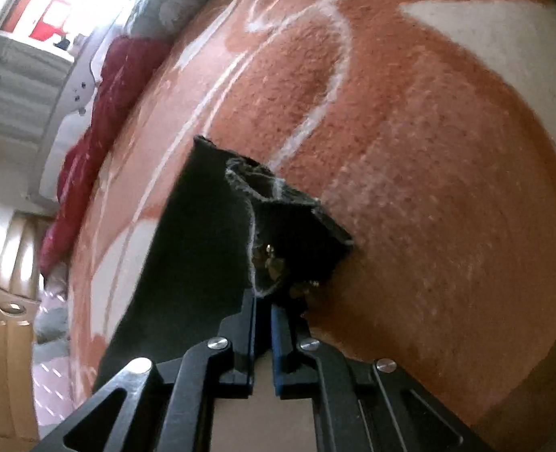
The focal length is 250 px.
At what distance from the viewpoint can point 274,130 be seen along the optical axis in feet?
0.595

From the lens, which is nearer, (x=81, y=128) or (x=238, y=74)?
(x=238, y=74)

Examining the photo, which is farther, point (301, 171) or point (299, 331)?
point (301, 171)

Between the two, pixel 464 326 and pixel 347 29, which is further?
pixel 347 29

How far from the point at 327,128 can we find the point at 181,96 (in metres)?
0.342

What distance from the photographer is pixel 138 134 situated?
50.9cm

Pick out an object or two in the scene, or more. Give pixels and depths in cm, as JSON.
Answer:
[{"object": "red cushion", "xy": [103, 119], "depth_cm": 72.4}]

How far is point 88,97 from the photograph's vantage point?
3.656 feet

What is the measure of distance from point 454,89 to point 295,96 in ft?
0.388

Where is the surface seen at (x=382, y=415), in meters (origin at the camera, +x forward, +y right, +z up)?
(0.047, 0.028, -0.049)

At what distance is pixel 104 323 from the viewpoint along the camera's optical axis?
38.6 cm

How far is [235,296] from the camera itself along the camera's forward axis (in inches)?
5.95

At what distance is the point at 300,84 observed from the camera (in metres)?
0.176

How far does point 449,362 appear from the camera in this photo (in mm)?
74

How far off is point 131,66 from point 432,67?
0.961m

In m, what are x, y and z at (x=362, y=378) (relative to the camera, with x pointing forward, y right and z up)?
(0.062, 0.026, -0.045)

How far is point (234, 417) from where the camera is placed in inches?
5.38

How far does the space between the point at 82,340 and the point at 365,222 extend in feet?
2.718
